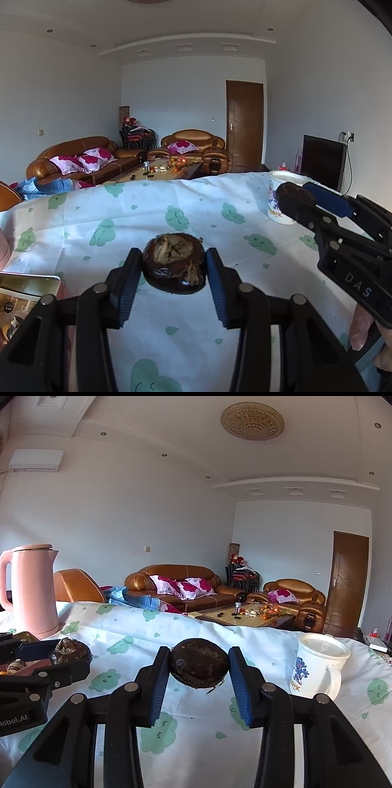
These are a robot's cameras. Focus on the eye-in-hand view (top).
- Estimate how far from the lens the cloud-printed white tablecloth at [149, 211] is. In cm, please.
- roughly 36.1 cm
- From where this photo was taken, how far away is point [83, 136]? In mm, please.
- roughly 2878 mm
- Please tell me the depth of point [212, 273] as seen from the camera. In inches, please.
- roughly 3.9 in
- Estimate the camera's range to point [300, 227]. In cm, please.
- roughly 35.6 cm
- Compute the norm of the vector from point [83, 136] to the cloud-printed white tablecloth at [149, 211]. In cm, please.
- roughly 341.8 cm
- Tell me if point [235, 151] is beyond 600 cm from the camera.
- no
